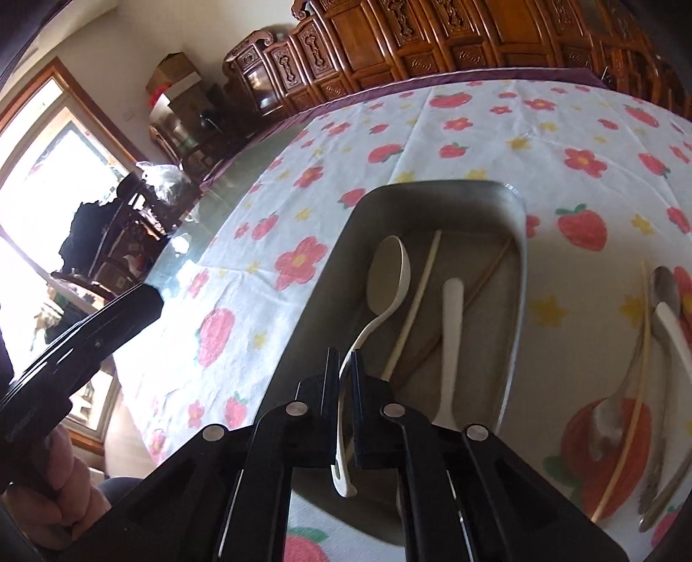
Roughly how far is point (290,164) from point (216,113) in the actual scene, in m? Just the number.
1.453

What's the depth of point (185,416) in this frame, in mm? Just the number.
240

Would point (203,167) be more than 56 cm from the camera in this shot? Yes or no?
Yes

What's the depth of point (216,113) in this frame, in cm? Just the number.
130.7

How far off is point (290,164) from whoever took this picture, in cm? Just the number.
46.6

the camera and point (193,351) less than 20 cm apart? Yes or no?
No

